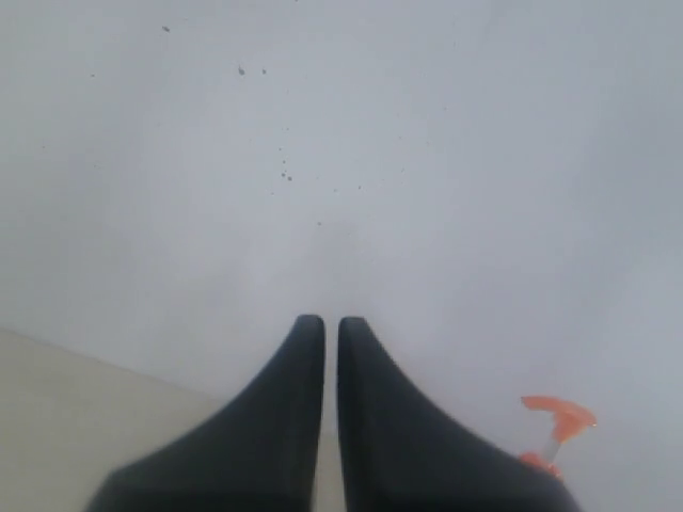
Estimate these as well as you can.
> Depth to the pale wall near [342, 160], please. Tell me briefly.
0.658 m, roughly.
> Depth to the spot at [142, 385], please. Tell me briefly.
0.690 m, roughly.
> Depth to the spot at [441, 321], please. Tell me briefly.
0.728 m, roughly.
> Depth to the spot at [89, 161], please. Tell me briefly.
0.628 m, roughly.
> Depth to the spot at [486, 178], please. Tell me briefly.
0.677 m, roughly.
